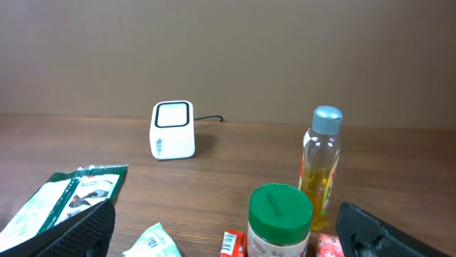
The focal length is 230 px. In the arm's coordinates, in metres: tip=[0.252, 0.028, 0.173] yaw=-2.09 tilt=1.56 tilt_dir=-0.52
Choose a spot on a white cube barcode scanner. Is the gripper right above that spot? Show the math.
White cube barcode scanner: pixel (172, 128)
Spot straight below the gripper: below the picture
Gap right in the picture ≈ -0.108 m
Gap up in the picture ≈ 0.339 m
Picture right, in the arm's axes = (cos(yaw), sin(yaw)) = (cos(-2.09), sin(-2.09)) = (-0.496, -0.868)
Picture up, in the arm's axes = (-sin(yaw), cos(yaw)) = (0.868, -0.496)
Move = gap right × picture right + gap up × picture up = -0.108 × (-0.496, -0.868) + 0.339 × (0.868, -0.496) = (0.348, -0.074) m
Target = tip + move = (0.252, 0.028) + (0.348, -0.074) = (0.600, -0.046) m
Distance to move = √(0.348² + (-0.074)²) = 0.356 m
Lined up (within 0.02 m)? 0.356 ≥ 0.02, so no
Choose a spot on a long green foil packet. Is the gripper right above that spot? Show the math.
Long green foil packet: pixel (65, 196)
Spot straight below the gripper: below the picture
Gap right in the picture ≈ -0.256 m
Gap up in the picture ≈ 0.205 m
Picture right, in the arm's axes = (cos(yaw), sin(yaw)) = (cos(-2.09), sin(-2.09)) = (-0.496, -0.868)
Picture up, in the arm's axes = (-sin(yaw), cos(yaw)) = (0.868, -0.496)
Move = gap right × picture right + gap up × picture up = -0.256 × (-0.496, -0.868) + 0.205 × (0.868, -0.496) = (0.305, 0.121) m
Target = tip + move = (0.252, 0.028) + (0.305, 0.121) = (0.557, 0.149) m
Distance to move = √(0.305² + 0.121²) = 0.328 m
Lined up (within 0.02 m)? 0.328 ≥ 0.02, so no
